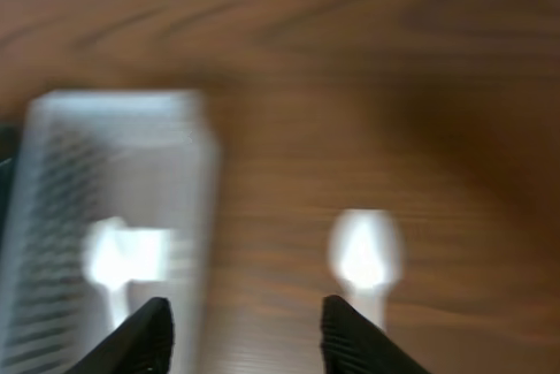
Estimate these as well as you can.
* **claw tip to the white spoon at x=365, y=238 distance (cm):** 22.4
